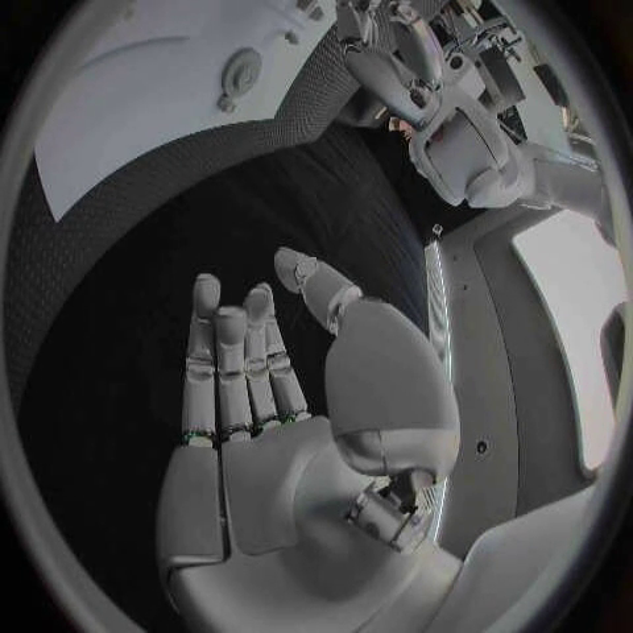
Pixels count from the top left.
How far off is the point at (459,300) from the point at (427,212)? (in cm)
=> 156 cm
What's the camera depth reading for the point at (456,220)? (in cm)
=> 234 cm
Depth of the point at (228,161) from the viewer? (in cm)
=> 29 cm
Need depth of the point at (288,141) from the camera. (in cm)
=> 44 cm
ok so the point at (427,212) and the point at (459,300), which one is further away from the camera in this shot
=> The point at (427,212)
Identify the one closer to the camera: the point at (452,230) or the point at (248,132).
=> The point at (248,132)
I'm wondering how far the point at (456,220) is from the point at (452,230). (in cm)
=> 16 cm
